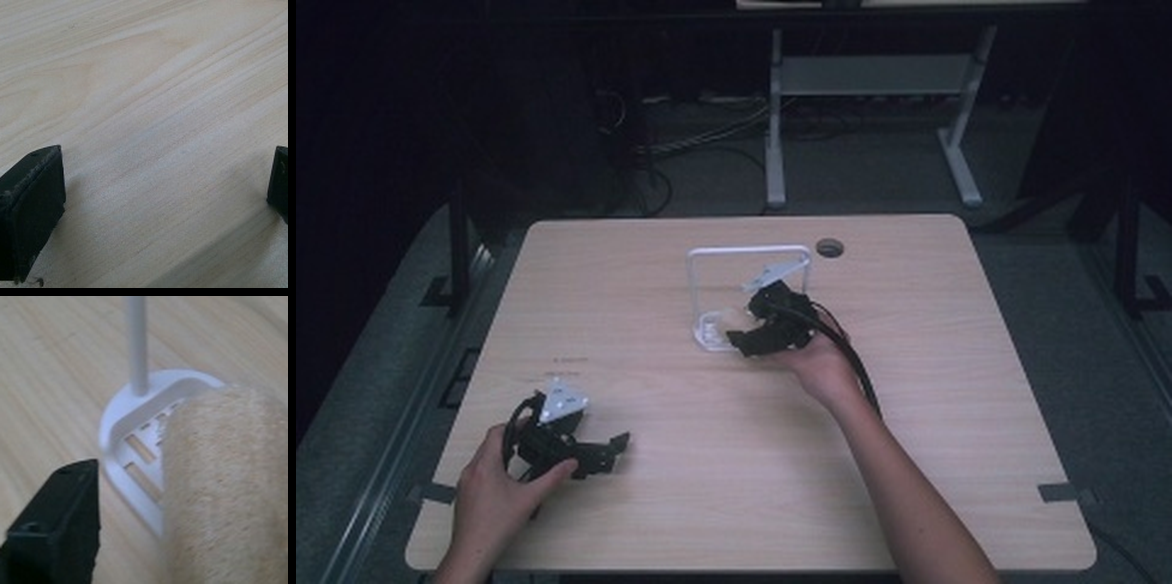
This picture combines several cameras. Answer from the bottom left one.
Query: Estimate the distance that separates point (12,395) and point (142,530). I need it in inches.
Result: 3.7 in
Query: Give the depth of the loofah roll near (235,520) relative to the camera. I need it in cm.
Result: 11.9 cm
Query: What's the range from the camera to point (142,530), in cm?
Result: 16.7 cm
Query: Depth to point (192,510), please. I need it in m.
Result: 0.125 m
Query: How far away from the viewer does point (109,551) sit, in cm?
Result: 16.3 cm
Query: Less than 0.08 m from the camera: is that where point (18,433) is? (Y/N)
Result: N
